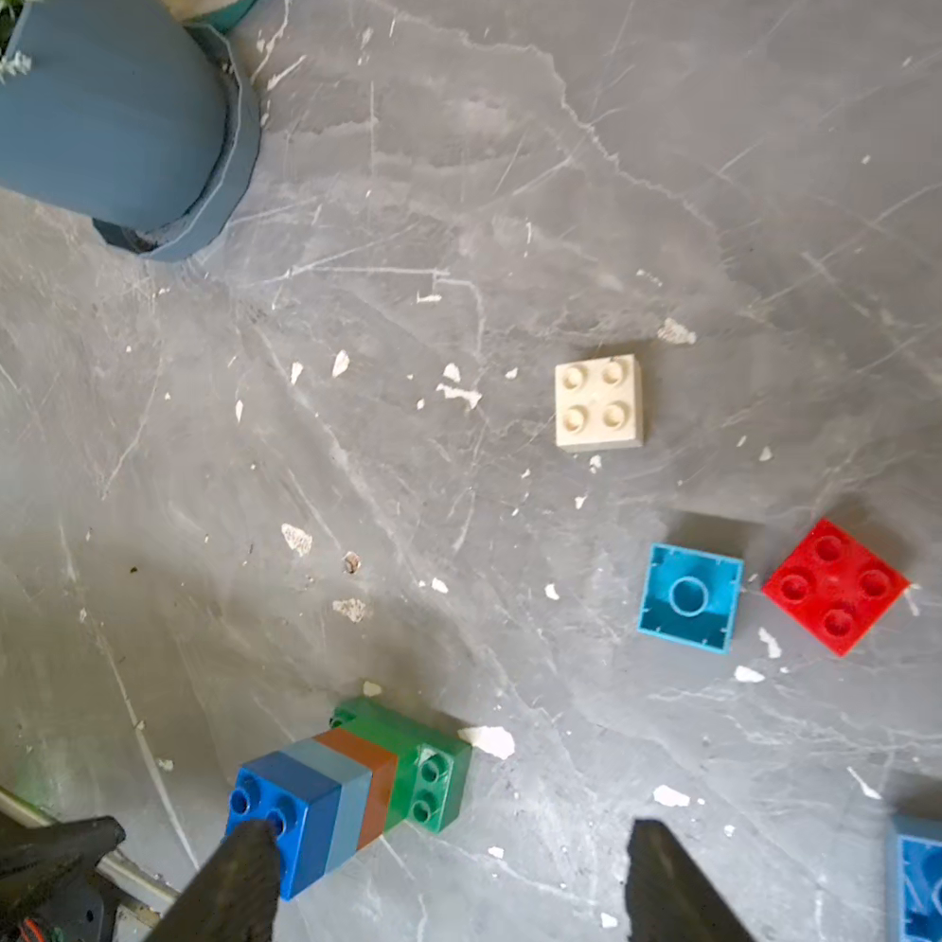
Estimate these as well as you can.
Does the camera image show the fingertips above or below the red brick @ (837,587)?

Below.

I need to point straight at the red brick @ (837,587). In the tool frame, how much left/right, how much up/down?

Right 13.3 centimetres, then down 3.5 centimetres.

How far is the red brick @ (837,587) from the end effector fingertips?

About 18.0 centimetres.

